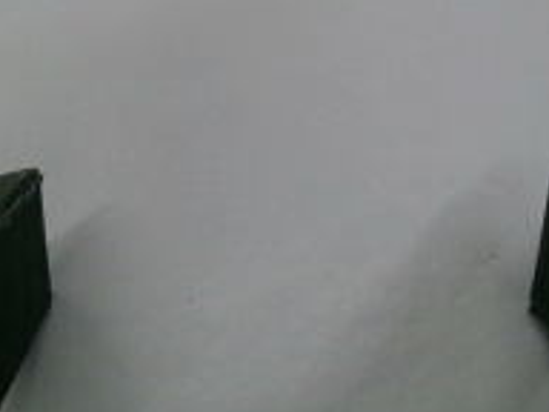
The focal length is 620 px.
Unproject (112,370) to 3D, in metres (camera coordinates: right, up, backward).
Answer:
(-0.025, -0.025, -0.095)

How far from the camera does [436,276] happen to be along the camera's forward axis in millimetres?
104

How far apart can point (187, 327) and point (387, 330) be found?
3.2cm

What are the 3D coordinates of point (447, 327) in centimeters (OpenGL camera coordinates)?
(2.7, -1.9, -10.1)

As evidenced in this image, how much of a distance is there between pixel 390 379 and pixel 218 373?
26 mm

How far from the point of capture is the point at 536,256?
0.107 meters

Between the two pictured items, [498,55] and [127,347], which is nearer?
[127,347]

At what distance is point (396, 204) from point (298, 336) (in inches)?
1.14

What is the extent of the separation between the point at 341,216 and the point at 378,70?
0.033m

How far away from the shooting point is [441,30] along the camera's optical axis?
12.7cm

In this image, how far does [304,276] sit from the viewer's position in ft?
0.339

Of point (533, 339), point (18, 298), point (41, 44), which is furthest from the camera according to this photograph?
point (41, 44)

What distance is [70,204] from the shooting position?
0.351 feet

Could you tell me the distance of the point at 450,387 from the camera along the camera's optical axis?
97mm

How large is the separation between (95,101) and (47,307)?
0.040 metres

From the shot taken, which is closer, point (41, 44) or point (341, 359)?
point (341, 359)

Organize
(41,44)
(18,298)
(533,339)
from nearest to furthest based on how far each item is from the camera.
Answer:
(18,298) → (533,339) → (41,44)

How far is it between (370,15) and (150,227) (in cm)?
6.3

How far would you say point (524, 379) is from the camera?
0.322ft

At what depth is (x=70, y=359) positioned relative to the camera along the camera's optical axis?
96 millimetres

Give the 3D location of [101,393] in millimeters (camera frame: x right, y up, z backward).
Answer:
(-26, -28, -94)

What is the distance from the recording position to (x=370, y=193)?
11.0 centimetres

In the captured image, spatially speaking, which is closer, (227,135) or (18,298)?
(18,298)
